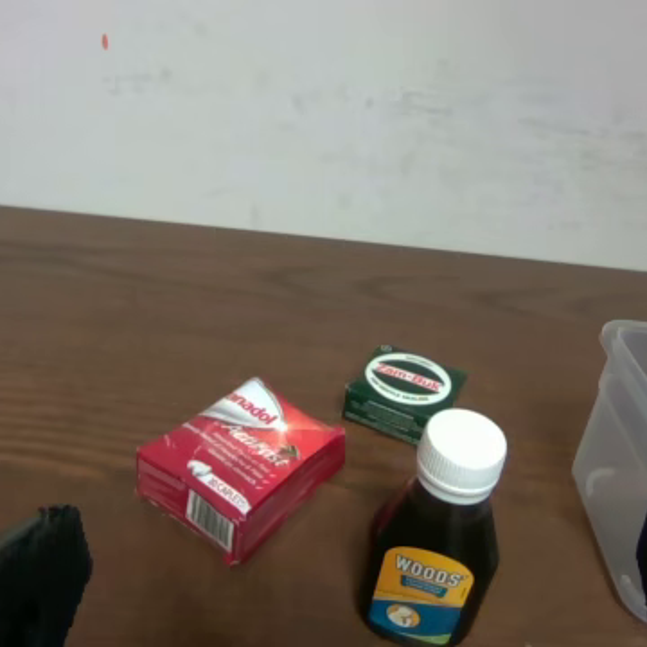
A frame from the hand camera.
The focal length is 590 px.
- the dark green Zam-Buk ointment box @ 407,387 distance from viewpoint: 14.6 inches
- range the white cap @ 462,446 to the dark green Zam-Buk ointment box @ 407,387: 6.6 inches
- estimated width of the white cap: 1.1 inches
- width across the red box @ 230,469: 3.2 inches
